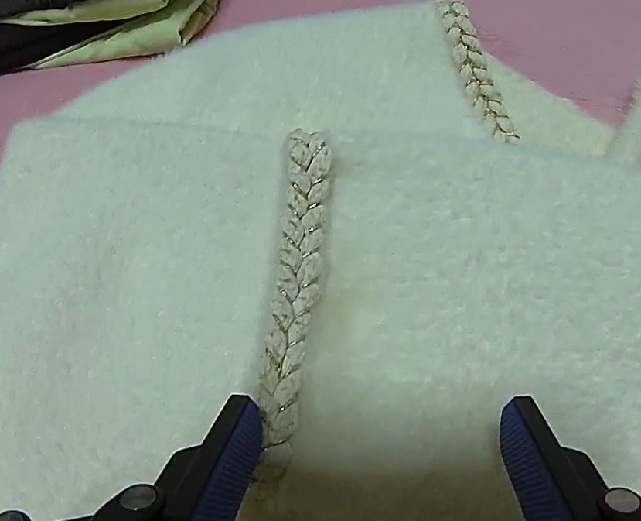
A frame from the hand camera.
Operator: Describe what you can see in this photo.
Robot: A fuzzy, off-white piece of fabric with braided trim is spread over a pink surface. Some folded light green and black fabric sits at the top left. Two black gripper jaws with dark blue ridged pads reach in from the bottom, one of them beside the lower end of a braid.
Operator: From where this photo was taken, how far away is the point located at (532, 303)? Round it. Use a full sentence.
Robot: Looking through the camera, the point located at (532, 303) is about 0.14 m away.
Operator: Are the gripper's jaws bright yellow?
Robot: No, they're black and dark blue
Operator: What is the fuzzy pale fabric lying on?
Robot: A pink surface
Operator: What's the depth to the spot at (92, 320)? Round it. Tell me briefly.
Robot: The scene depth at the spot at (92, 320) is 0.16 m.
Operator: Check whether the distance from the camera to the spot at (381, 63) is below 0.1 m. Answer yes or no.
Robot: No.
